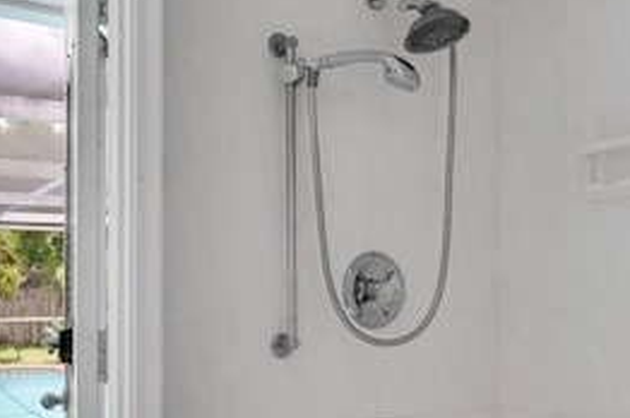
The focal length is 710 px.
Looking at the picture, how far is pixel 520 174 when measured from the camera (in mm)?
1808

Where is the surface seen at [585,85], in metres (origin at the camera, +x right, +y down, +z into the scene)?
(0.58, -0.26, 1.69)

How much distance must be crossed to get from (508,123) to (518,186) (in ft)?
0.52

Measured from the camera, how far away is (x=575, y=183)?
1689 mm

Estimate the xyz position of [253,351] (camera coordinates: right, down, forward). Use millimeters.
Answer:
(-129, 294, 1410)

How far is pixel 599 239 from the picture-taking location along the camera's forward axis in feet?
5.34

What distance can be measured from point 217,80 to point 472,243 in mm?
752

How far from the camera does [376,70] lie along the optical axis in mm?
1646

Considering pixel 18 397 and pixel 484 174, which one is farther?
pixel 18 397

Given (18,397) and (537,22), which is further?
(18,397)

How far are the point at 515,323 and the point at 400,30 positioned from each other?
0.75 m

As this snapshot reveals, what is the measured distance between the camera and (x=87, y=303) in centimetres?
129

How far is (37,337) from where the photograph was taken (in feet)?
30.6

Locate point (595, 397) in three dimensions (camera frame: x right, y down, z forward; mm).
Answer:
(599, 418, 1592)

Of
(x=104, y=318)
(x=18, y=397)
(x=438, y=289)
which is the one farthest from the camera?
(x=18, y=397)

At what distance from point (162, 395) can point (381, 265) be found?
58 centimetres

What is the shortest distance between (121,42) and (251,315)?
58cm

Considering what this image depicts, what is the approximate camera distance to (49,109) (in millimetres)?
3636

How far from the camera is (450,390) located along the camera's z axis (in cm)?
169

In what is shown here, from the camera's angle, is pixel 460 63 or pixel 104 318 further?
pixel 460 63

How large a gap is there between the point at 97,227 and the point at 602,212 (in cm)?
107

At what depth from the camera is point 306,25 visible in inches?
62.2

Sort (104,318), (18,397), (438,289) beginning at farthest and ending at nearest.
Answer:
(18,397) > (438,289) > (104,318)
